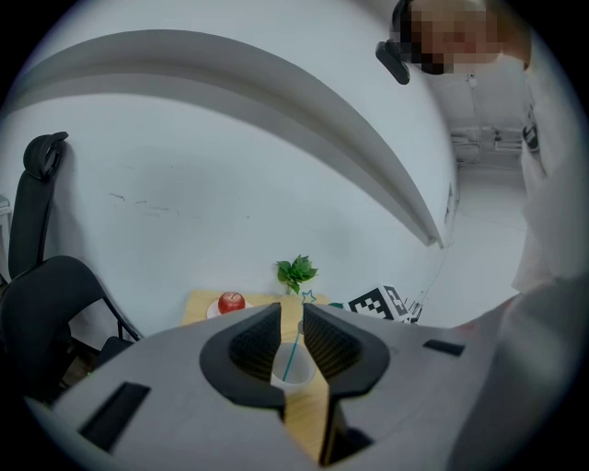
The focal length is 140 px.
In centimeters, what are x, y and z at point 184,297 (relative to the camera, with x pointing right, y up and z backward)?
(-41.6, -23.7, -41.6)

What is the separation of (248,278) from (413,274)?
1.960 metres

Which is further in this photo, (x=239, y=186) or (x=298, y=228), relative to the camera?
(x=298, y=228)

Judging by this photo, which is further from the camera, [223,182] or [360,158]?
[360,158]

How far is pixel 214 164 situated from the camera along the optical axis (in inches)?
14.88

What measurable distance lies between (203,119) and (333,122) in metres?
0.478

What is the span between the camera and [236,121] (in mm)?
367

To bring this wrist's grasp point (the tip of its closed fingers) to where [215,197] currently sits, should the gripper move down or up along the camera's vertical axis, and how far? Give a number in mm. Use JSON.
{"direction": "up", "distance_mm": 175}

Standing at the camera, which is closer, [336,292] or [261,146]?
[261,146]

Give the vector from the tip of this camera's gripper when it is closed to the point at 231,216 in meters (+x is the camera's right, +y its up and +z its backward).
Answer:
(-0.222, 0.115, -0.330)

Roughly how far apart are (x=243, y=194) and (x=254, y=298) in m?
0.393

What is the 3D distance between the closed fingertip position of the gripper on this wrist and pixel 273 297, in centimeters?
50.5

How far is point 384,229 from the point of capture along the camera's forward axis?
0.845m

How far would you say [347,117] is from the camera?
403 millimetres

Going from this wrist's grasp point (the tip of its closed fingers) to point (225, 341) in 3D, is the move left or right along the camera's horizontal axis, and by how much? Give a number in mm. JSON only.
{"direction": "left", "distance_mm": 42}

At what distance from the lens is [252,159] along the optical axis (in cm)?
42.4

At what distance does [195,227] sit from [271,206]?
0.888 ft

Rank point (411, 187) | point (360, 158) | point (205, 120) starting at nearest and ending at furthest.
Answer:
point (205, 120)
point (360, 158)
point (411, 187)

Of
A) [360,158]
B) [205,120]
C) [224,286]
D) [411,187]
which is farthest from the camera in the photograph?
[411,187]

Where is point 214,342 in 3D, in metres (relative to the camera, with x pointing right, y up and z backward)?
(-0.039, -0.053, -0.052)

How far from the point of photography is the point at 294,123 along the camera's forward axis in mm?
448

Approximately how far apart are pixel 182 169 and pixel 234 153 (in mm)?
173

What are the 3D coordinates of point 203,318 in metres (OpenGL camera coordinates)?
(-0.264, -0.243, -0.323)

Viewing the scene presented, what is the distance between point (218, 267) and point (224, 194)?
255 millimetres

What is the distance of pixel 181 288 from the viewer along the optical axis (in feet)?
1.340

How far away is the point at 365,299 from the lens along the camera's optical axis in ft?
0.597

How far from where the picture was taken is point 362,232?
0.742 meters
